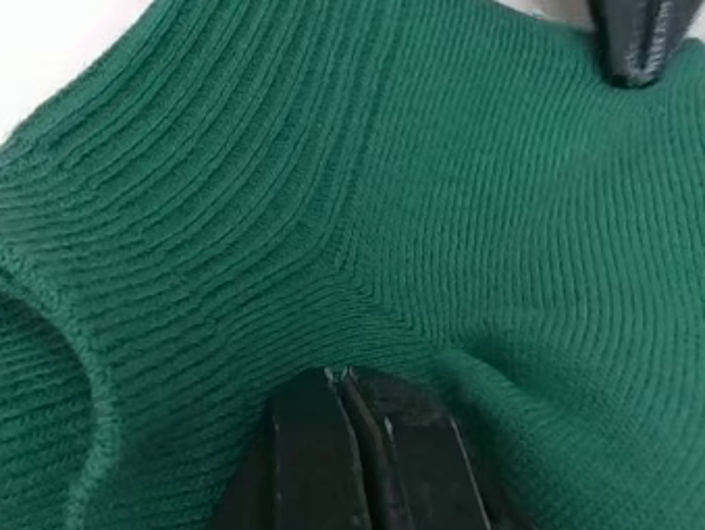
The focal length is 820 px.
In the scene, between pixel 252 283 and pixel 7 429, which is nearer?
pixel 7 429

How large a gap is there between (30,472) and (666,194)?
0.274ft

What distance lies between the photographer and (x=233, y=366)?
8.6cm

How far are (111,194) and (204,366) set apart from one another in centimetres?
2.2

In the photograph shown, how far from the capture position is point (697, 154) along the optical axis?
0.114 meters

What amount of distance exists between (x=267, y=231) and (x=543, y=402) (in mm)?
37

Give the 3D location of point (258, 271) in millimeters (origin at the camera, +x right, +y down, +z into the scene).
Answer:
(-11, 1, 96)

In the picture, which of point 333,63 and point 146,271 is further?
point 333,63

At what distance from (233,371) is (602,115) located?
0.067 m

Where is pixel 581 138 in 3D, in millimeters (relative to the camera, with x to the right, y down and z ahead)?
(31, -17, 118)

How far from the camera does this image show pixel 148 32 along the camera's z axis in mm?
101

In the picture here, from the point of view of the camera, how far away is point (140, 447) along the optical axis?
0.242 feet

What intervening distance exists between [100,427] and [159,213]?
2.7cm

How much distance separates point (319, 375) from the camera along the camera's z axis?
8.9 centimetres

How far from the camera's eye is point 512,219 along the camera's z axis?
0.111 meters

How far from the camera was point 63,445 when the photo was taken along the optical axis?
0.240 ft

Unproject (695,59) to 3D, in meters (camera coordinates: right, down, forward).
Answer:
(0.051, -0.031, 0.131)

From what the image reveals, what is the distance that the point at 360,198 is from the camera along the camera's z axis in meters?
0.109

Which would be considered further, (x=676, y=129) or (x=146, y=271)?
(x=676, y=129)

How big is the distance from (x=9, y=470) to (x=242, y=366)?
1.05 inches

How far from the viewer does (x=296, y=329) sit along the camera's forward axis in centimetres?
9.6
